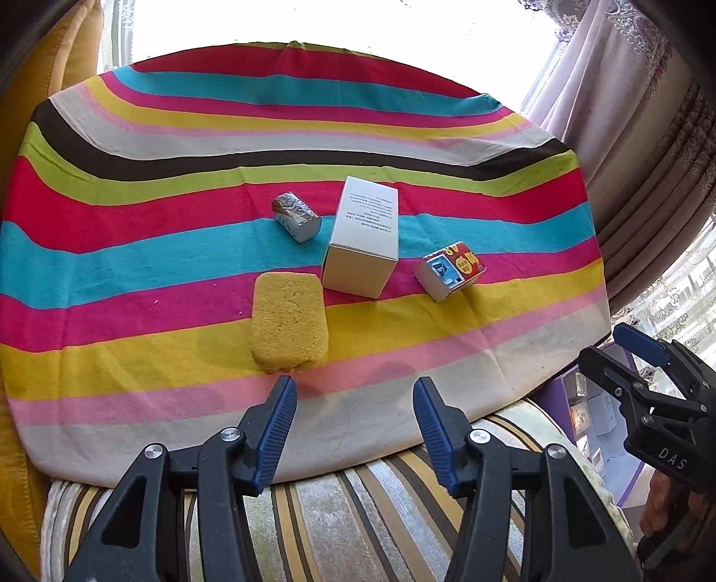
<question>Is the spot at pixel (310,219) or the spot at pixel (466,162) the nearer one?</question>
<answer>the spot at pixel (310,219)</answer>
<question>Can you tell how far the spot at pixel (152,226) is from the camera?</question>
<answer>approximately 21.7 cm</answer>
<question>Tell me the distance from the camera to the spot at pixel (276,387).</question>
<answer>approximately 10.6 cm</answer>
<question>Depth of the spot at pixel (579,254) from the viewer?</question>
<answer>approximately 36.9 cm</answer>
